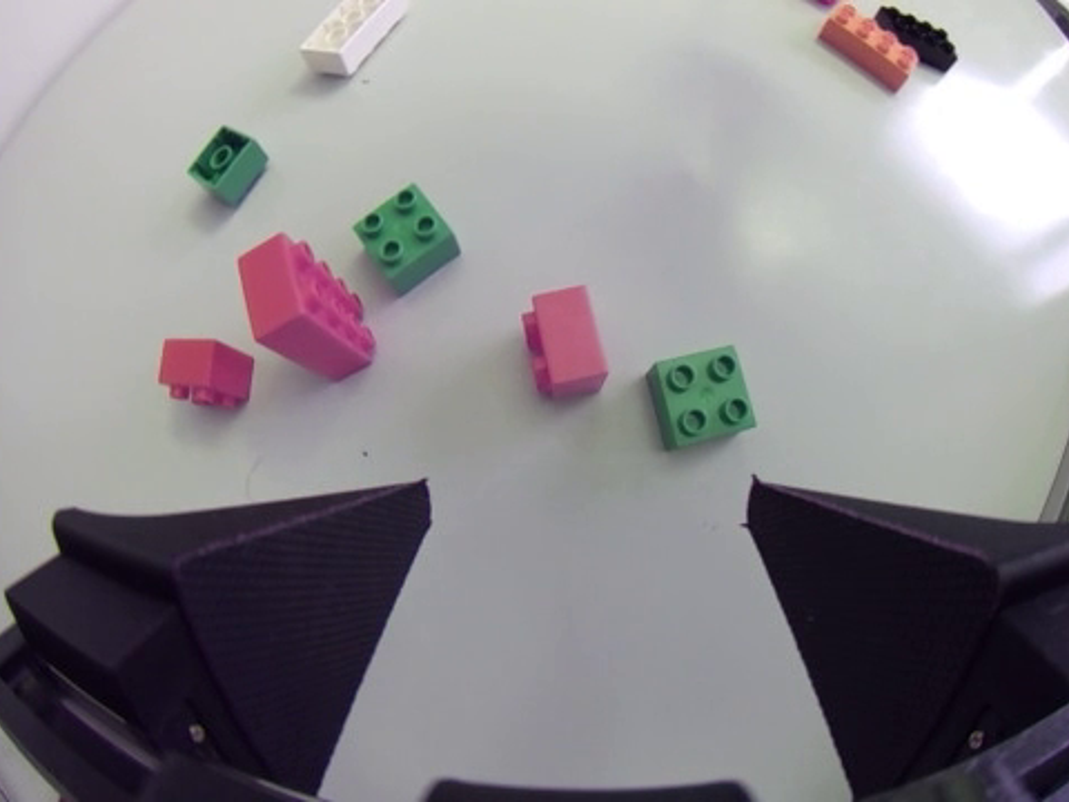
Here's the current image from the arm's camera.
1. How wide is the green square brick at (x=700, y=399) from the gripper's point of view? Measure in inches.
approximately 1.3 inches
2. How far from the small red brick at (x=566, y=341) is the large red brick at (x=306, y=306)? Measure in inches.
approximately 3.3 inches
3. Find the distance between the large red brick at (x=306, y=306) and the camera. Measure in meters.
approximately 0.134 meters
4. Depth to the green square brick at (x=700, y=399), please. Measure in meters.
approximately 0.174 meters
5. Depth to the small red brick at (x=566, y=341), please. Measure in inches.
approximately 6.4 inches
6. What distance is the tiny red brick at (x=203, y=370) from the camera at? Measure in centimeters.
approximately 15.5 centimeters
